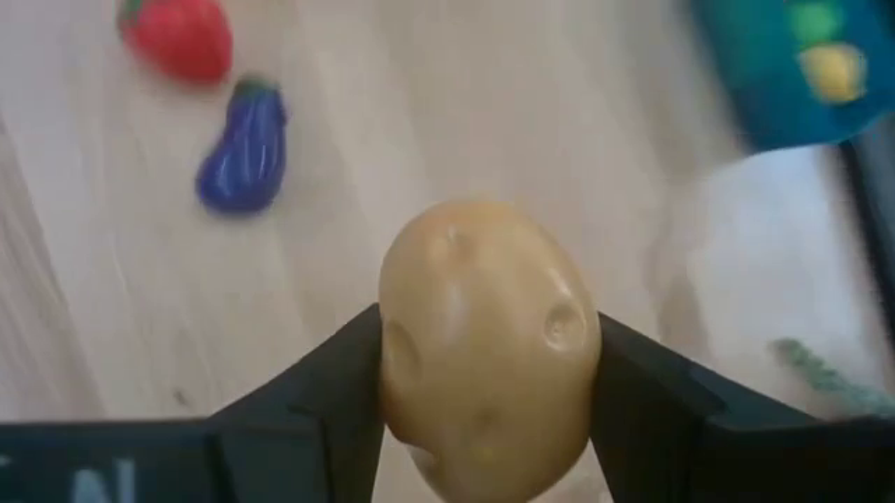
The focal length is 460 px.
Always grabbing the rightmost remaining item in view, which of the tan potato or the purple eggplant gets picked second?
The purple eggplant
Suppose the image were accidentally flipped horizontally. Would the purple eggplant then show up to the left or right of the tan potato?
Right
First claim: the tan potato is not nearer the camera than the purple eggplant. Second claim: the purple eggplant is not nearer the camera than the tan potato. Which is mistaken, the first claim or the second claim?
The first claim
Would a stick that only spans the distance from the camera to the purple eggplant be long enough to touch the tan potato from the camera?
Yes
